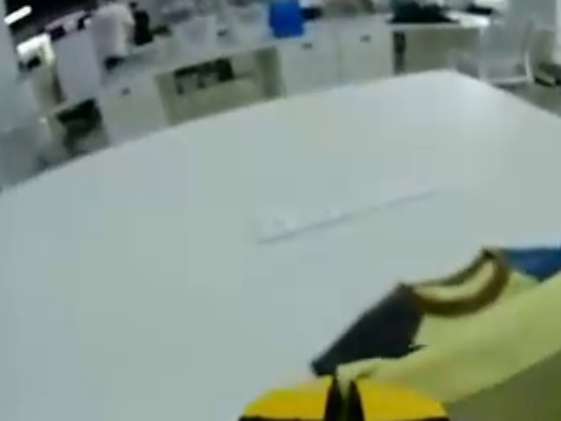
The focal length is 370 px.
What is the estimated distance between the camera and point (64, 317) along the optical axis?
1.387ft

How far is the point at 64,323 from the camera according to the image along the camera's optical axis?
0.414m

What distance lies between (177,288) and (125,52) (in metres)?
4.288

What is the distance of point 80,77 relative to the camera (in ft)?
6.373

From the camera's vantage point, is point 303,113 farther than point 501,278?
Yes

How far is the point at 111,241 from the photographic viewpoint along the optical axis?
0.552 m

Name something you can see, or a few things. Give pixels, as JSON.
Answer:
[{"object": "garment", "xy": [560, 338]}]

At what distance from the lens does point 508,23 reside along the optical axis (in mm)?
1933

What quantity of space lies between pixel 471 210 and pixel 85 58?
227.1 centimetres

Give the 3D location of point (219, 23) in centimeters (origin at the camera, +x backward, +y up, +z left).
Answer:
(-221.1, 123.5, 44.6)

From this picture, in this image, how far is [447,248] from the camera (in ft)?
1.318

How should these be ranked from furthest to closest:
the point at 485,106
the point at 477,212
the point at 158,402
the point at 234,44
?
1. the point at 234,44
2. the point at 485,106
3. the point at 477,212
4. the point at 158,402

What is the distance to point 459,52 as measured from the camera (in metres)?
2.203

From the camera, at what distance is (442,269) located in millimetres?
376

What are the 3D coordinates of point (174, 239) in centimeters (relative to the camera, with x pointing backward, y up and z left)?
(-52.2, -4.1, 15.6)

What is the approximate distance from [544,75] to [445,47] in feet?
3.229

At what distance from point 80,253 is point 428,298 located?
0.522 metres

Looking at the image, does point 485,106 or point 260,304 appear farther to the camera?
point 485,106
